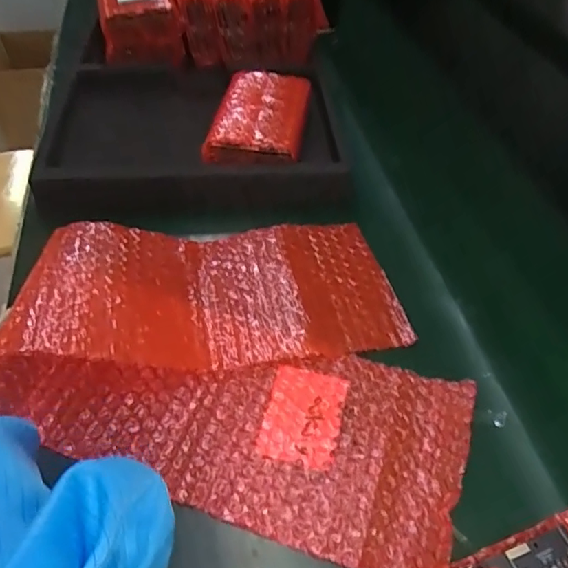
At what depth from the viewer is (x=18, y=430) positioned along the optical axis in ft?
0.75

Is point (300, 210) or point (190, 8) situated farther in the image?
point (190, 8)

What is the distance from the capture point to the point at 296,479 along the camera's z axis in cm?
32.7

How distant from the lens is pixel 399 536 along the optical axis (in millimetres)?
305

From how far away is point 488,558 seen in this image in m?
0.30

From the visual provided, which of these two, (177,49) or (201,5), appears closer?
(201,5)

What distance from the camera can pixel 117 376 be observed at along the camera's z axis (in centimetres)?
36.9

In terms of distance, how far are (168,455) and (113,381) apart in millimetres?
70

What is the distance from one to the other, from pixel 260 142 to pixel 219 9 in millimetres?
211

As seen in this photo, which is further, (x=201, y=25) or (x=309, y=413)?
(x=201, y=25)

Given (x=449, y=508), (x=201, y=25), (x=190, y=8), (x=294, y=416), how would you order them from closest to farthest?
(x=449, y=508) < (x=294, y=416) < (x=190, y=8) < (x=201, y=25)

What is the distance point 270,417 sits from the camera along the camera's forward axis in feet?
1.16

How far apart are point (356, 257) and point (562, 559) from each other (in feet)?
0.85

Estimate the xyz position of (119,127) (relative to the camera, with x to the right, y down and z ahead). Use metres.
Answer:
(-0.229, -0.218, 0.744)

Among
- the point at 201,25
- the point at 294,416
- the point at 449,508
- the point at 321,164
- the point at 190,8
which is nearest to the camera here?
the point at 449,508

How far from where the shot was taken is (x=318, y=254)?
0.45 metres

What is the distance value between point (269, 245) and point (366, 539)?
241 millimetres

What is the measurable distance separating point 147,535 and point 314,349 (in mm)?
197

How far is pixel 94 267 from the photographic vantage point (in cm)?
39.4

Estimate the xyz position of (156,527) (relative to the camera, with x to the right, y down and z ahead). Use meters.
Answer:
(-0.053, 0.101, 0.216)

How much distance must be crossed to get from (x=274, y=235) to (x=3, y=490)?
30.6 centimetres

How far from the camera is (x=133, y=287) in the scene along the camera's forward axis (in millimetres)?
397

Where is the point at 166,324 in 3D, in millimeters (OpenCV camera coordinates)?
(-86, 30, 388)
